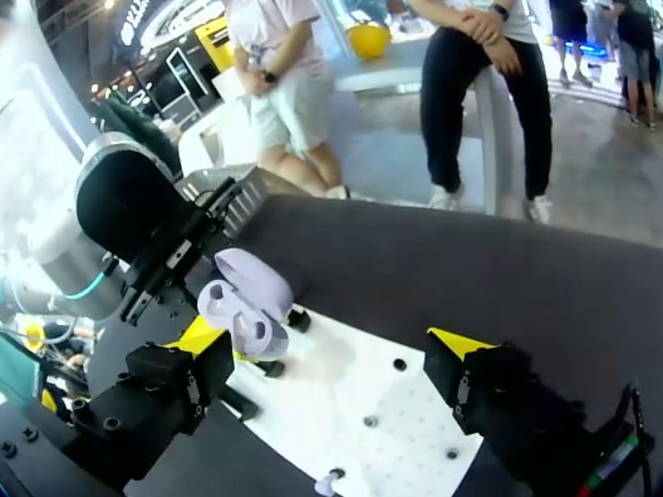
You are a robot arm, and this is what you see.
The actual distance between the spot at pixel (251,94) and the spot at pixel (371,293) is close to one hundred one centimetres.
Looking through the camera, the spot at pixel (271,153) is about one hundred twenty centimetres away.
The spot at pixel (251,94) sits ninety-three centimetres from the camera.
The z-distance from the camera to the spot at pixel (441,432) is seventeen centimetres.
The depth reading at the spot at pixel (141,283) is sixteen centimetres.
